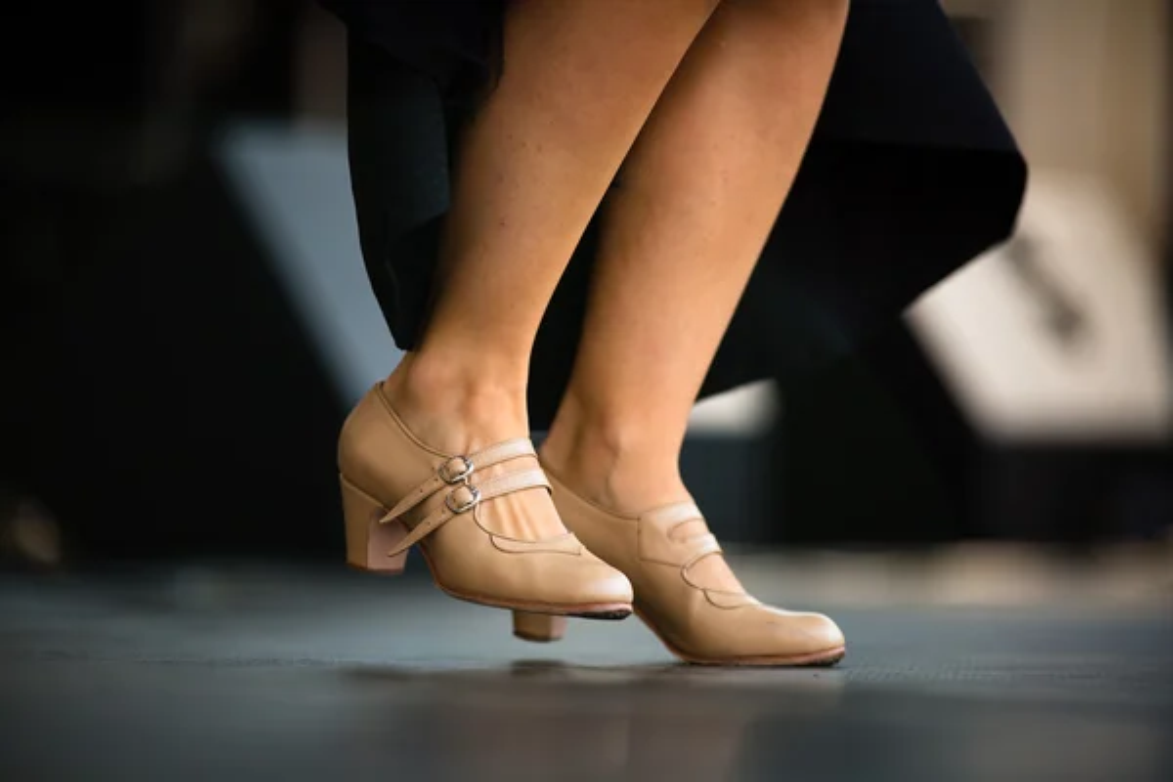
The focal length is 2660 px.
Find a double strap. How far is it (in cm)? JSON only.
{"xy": [466, 487], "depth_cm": 167.3}
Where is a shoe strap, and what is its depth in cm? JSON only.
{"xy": [470, 501], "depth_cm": 166.7}
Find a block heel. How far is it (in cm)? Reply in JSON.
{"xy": [370, 532], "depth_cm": 172.7}
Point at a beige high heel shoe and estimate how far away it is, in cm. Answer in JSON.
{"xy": [691, 589], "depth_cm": 175.6}
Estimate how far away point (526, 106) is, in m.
1.665
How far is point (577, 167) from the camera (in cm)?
166.9
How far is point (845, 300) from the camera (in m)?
2.034
